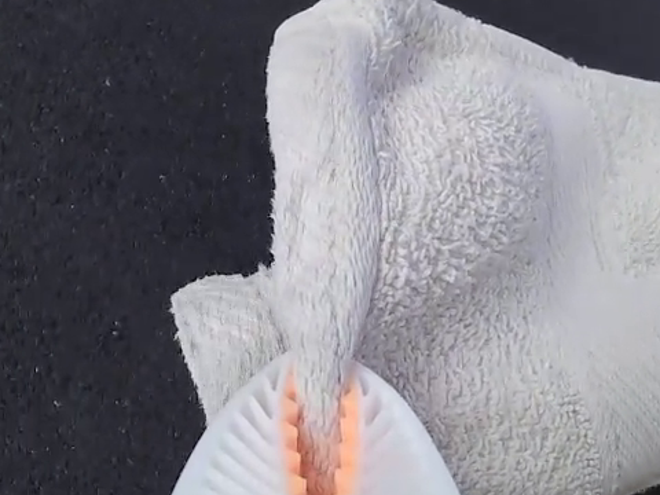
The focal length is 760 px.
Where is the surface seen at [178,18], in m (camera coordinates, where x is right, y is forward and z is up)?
(-0.037, 0.176, 0.056)

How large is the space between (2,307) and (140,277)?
0.031 m

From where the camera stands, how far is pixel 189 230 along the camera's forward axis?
159mm

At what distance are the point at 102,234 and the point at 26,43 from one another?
55 mm

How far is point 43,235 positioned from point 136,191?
23mm

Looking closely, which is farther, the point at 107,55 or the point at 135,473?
the point at 107,55

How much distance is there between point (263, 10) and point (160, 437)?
10.6cm

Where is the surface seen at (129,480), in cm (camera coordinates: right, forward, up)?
(-4.0, 14.0, -4.6)

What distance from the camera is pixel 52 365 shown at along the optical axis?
144mm

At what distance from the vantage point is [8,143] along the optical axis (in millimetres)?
157

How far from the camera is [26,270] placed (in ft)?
0.489

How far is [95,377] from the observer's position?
14.5 centimetres

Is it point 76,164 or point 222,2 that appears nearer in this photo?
point 76,164

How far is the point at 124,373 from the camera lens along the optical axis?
147 millimetres

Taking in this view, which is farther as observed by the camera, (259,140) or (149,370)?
(259,140)

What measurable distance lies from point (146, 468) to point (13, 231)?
0.058m

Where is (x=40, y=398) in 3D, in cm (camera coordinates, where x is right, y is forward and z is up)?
(-5.9, 14.1, -3.1)

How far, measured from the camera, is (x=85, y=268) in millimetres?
152

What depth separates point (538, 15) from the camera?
0.201 meters

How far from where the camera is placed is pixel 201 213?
6.34 inches
